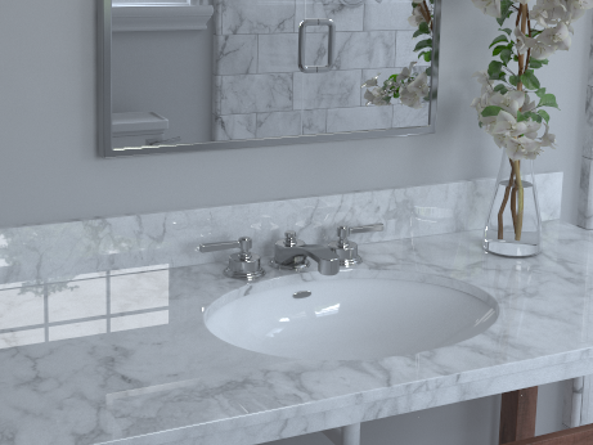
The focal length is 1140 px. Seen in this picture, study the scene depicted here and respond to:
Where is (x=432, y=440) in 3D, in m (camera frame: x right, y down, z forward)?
(0.30, 0.48, 2.57)

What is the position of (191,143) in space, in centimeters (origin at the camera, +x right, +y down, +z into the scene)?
(-19, -15, 210)

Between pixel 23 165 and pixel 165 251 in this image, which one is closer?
pixel 23 165

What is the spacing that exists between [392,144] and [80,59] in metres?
0.67

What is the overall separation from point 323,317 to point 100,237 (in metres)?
0.44

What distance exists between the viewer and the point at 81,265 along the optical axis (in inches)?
82.0

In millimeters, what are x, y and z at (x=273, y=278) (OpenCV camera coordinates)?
(-42, 102, 2120)

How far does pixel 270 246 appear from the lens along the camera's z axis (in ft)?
7.35

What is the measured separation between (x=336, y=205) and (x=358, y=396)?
26.9 inches

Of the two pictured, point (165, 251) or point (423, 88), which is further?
point (423, 88)

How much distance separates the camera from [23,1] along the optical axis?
1931 mm

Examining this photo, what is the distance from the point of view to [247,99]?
213 centimetres

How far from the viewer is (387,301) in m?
2.19

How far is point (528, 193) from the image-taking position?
2246mm

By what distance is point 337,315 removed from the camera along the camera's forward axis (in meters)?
2.19

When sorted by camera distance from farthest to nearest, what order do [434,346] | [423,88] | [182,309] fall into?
[423,88] → [434,346] → [182,309]

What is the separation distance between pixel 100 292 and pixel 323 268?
15.4 inches

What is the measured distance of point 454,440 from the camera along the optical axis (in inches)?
102

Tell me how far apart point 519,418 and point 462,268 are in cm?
50

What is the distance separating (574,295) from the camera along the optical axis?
6.76 feet

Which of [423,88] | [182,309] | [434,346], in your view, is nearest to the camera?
[182,309]

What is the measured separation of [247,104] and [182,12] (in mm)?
219
